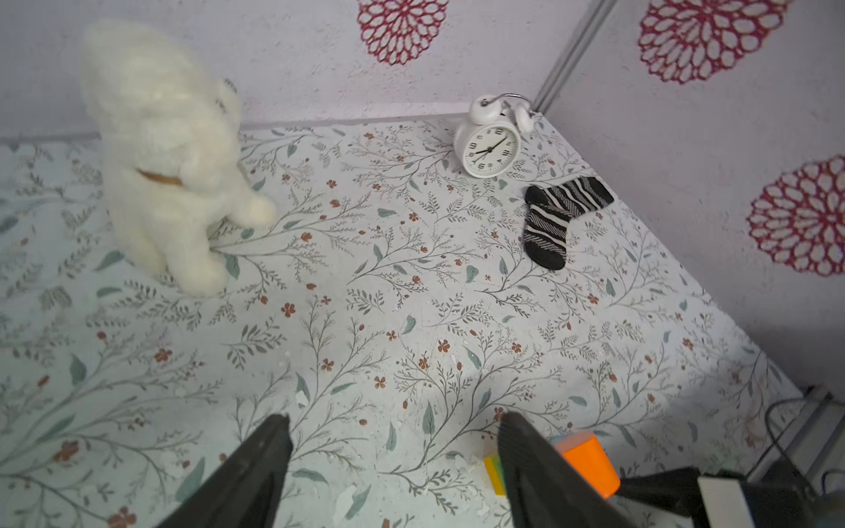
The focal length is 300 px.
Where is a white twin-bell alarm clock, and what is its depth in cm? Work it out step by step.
Location: (488, 141)
Opposite edges: (466, 118), (520, 149)
Size in pixels = sqrt((520 - 466)^2 + (149 - 118)^2) = 62 px
Real size: about 10.5 cm
Depth = focal length * real size / size in pixels = 300 * 10.5 / 62 = 50.8 cm
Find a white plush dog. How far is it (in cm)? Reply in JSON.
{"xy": [165, 112], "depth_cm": 21.7}
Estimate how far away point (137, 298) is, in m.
0.321
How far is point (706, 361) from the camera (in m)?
0.456
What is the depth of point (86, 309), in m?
0.305
